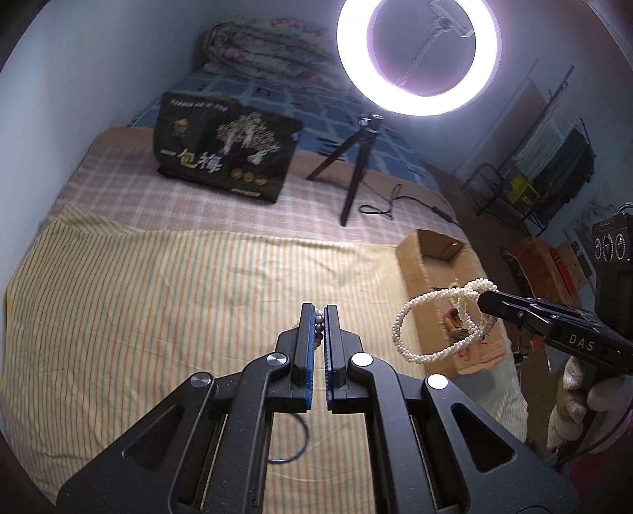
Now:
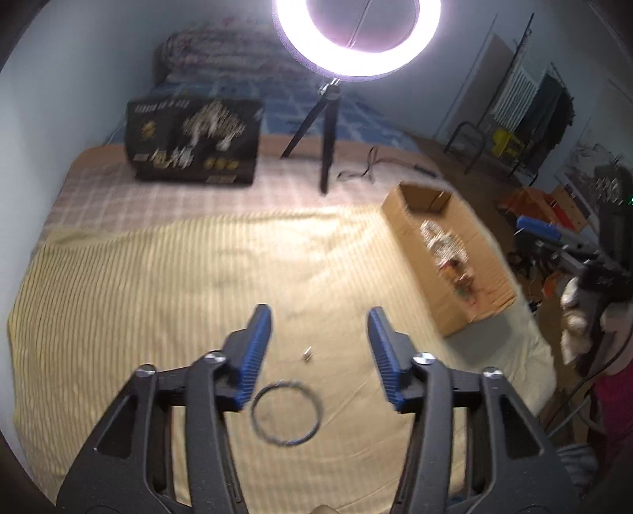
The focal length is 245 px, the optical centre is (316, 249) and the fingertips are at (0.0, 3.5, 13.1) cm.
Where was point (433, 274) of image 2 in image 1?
[432, 323]
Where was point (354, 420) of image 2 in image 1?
[337, 449]
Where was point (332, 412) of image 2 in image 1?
[319, 439]
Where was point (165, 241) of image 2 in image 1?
[181, 247]
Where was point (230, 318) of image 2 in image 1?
[237, 339]
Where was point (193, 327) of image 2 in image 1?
[199, 342]
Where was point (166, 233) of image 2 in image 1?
[183, 239]
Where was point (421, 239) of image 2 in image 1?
[428, 288]
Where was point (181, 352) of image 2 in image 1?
[185, 364]
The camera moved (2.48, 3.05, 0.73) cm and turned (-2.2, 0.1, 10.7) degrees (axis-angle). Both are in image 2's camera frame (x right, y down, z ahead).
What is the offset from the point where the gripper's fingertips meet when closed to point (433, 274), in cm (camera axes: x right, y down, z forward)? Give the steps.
Match in image 1: (432, 323)
Lens distortion: too large to triangulate
Depth by eye ≈ 30.8 cm
Right of the camera ≈ 16.0 cm
Down from the camera ≈ 3.5 cm
From the fingertips = (right, down, depth) - fingertips = (16.0, 3.5, 30.8) - (0.0, 3.5, 13.1) = (16.0, 0.0, 17.7) cm
Would closing now pinch that exact spot? no
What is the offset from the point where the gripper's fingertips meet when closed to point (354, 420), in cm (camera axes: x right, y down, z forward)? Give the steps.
Match in image 1: (337, 449)
Lens distortion: too large to triangulate
Depth by eye ≈ 21.4 cm
Right of the camera ≈ 4.0 cm
Down from the camera ≈ 18.4 cm
From the fingertips = (right, down, depth) - fingertips = (4.0, 18.4, 21.4) - (0.0, 3.5, 13.1) = (4.0, 14.9, 8.3) cm
Would closing now pinch that exact spot? no
